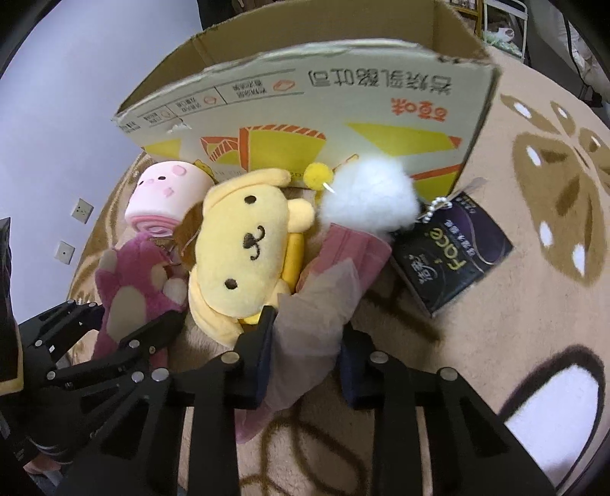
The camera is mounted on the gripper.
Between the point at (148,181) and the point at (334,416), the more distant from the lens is the point at (148,181).
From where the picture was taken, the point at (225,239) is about 103 mm away.
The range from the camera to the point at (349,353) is 81 mm.
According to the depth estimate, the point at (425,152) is 90 mm from the camera.
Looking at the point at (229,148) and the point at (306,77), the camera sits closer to the point at (306,77).
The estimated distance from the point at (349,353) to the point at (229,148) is 127 mm.
